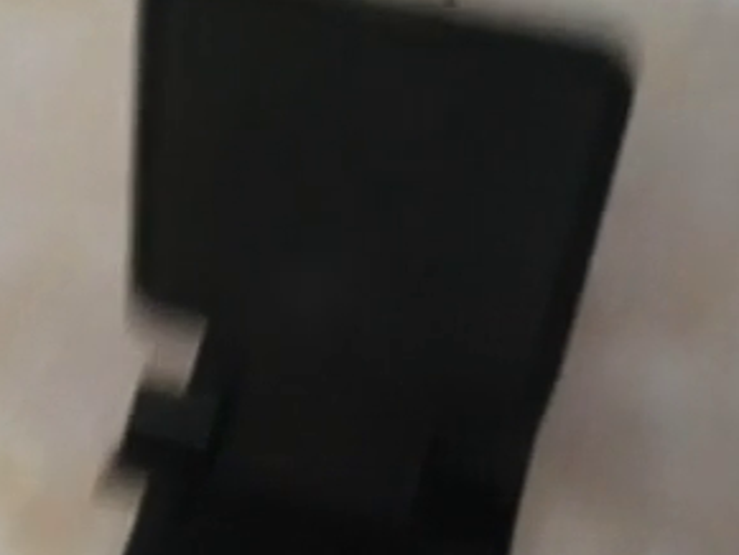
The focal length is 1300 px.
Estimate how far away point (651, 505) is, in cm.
25.5
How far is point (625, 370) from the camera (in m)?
0.270
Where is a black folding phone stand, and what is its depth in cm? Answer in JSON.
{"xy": [375, 176], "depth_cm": 17.9}
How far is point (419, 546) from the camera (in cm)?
24.3
